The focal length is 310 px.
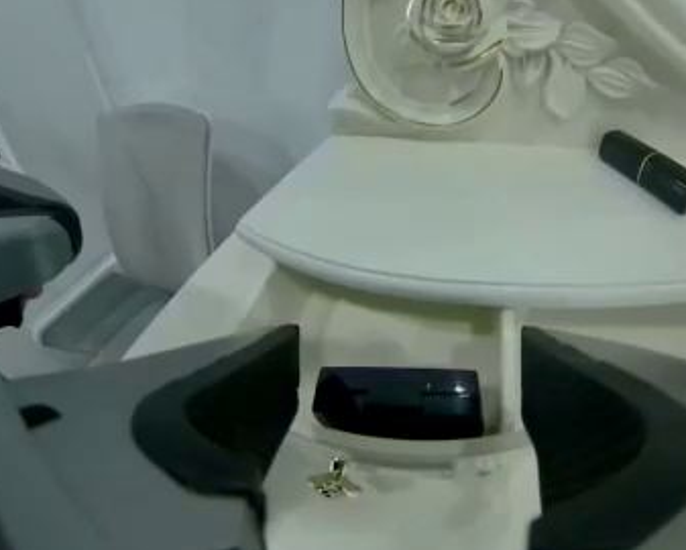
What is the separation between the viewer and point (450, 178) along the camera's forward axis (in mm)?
181

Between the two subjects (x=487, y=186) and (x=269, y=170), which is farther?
(x=269, y=170)

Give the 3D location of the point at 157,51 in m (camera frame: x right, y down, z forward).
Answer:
(-0.307, -0.314, 0.372)

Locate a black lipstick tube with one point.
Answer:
(654,172)

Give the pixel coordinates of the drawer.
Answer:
(404, 544)

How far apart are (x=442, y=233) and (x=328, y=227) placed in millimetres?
66

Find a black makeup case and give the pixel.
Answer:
[395, 400]

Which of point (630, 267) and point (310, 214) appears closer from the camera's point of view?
point (630, 267)

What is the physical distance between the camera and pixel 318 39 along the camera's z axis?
0.838ft

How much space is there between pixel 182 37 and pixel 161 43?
0.190 ft

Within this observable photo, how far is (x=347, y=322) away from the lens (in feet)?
0.726

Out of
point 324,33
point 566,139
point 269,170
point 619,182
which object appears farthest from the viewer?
point 269,170

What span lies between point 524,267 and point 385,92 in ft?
0.518

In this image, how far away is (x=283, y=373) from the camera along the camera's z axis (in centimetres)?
10.8

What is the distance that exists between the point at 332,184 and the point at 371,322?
9.8 cm

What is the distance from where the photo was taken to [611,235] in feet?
0.396

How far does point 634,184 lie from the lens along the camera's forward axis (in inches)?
5.18

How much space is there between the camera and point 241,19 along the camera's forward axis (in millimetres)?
277

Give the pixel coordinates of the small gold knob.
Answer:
(332, 481)

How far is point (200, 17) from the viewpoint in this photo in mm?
296

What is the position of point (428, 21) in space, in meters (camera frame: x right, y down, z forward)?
(0.045, -0.145, 0.133)
